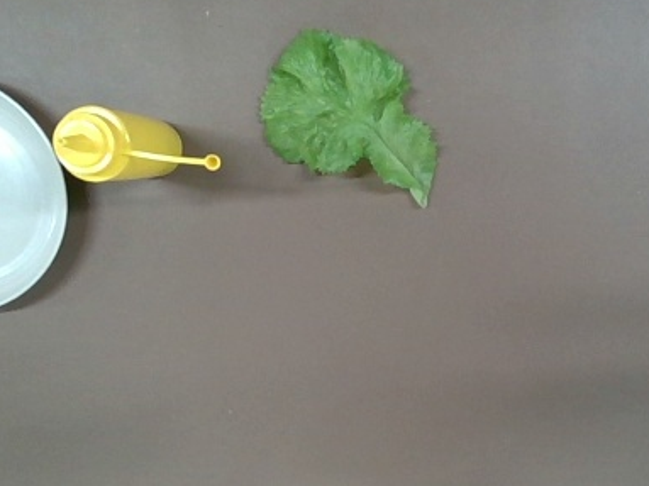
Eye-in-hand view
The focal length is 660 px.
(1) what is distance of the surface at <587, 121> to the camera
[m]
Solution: 0.550 m.
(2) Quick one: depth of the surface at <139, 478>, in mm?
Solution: 612 mm.
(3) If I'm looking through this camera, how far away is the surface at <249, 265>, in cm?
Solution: 58.0 cm.
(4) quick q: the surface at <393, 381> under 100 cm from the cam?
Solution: Yes.
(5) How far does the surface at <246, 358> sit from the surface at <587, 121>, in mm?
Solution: 363 mm.
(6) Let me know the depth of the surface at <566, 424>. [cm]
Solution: 58.7 cm.
